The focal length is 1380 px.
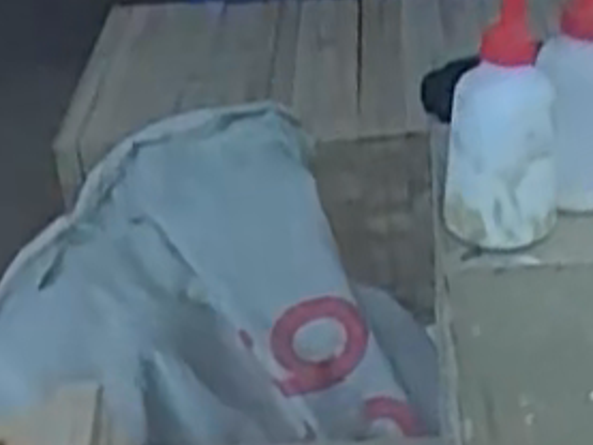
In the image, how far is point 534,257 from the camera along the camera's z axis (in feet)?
2.47

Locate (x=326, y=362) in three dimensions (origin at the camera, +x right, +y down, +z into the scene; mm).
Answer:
(25, 115, 1137)

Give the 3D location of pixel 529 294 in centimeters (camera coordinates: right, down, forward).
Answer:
(12.0, 3.7, 70.8)

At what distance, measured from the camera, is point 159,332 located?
1.18 meters

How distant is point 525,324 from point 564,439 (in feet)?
0.24

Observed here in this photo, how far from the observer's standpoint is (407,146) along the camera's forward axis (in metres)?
1.54

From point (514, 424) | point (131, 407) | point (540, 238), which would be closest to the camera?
point (514, 424)

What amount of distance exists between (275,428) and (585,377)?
526 millimetres

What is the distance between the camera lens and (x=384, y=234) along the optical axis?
1.68 m

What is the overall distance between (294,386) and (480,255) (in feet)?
1.34

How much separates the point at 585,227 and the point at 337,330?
0.38 m

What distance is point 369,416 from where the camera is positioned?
1130mm

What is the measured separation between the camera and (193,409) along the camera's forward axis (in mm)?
1159

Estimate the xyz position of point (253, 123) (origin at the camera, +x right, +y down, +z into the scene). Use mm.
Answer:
(-39, -91, 1264)

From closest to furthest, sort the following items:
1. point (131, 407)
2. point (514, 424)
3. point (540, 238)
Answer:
1. point (514, 424)
2. point (540, 238)
3. point (131, 407)

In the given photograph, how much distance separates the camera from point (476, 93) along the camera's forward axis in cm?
73.1

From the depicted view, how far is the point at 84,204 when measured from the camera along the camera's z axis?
1.36 meters

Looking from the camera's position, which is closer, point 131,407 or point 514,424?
point 514,424

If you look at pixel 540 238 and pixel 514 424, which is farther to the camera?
pixel 540 238

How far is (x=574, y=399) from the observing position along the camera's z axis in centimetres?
64.7

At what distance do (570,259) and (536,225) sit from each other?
2.6cm

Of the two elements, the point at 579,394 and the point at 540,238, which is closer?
the point at 579,394

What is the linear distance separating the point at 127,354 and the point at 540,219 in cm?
55.8
